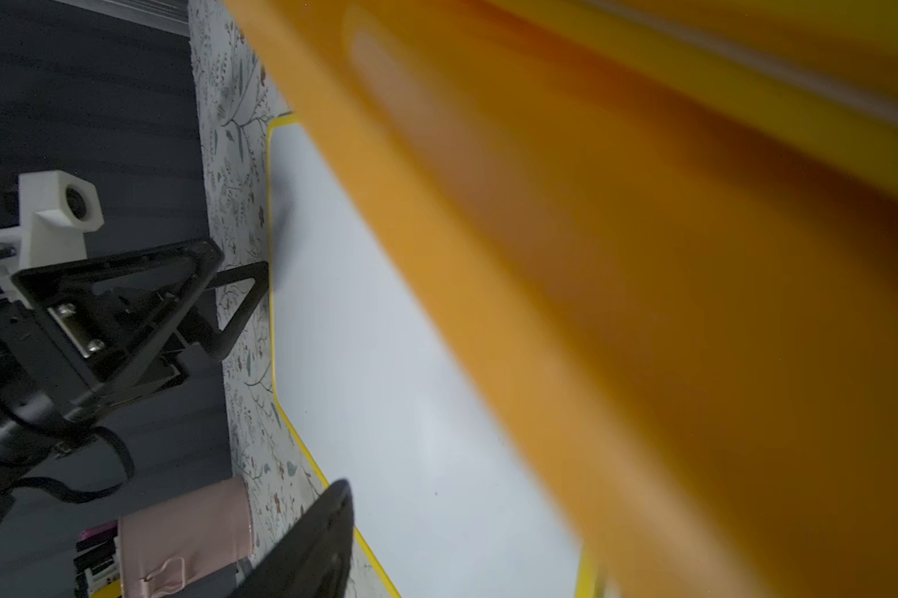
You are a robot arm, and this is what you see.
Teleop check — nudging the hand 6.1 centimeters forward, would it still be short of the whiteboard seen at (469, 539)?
No.
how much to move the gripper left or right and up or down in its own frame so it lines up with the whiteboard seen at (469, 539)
Left: 0.8 centimeters / down: 5.5 centimeters.
